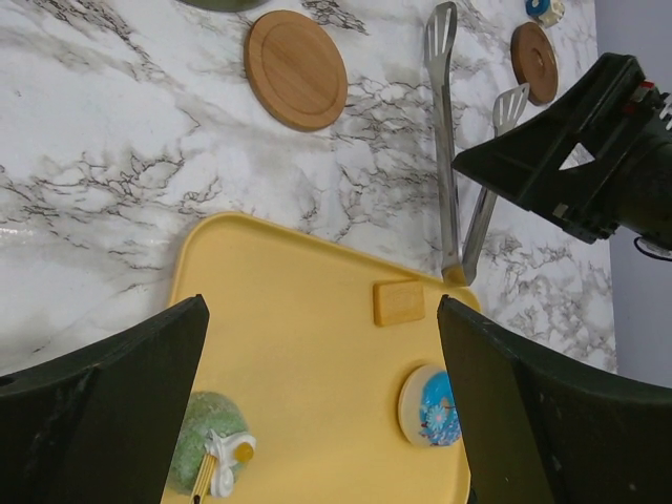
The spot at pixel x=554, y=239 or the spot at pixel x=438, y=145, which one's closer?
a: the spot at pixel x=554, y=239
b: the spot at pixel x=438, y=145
b

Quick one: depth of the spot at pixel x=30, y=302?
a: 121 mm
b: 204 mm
b

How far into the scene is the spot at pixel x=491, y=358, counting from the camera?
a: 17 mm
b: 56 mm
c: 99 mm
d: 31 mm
c

